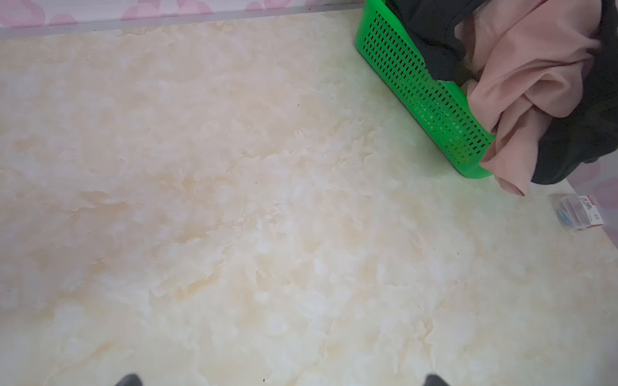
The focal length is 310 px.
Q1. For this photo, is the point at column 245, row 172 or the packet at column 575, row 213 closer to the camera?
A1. The point at column 245, row 172

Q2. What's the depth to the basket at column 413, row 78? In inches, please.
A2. 19.1 inches

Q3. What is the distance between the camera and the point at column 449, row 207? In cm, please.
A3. 47.6 centimeters

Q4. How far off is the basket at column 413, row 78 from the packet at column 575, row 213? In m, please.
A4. 0.333 meters

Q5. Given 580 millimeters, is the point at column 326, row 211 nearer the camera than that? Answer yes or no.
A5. Yes

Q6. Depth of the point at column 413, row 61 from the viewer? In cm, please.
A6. 47.2 centimeters

